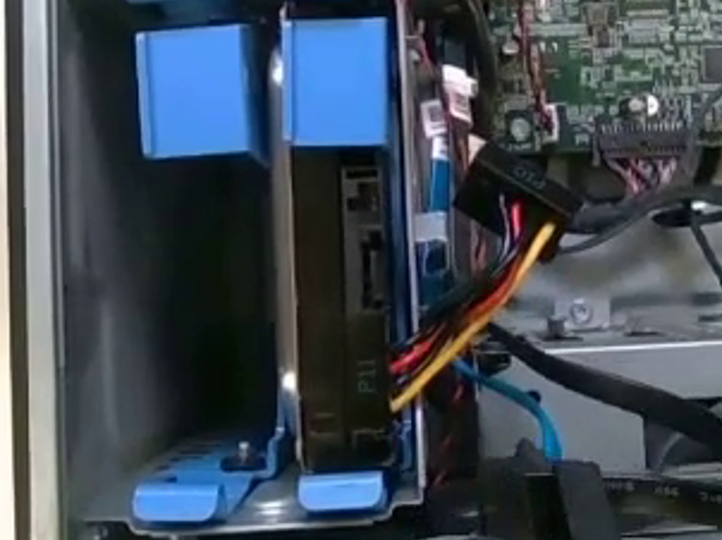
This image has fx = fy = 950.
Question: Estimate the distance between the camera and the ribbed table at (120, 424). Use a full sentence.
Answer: I don't see any ribbed table in this image.

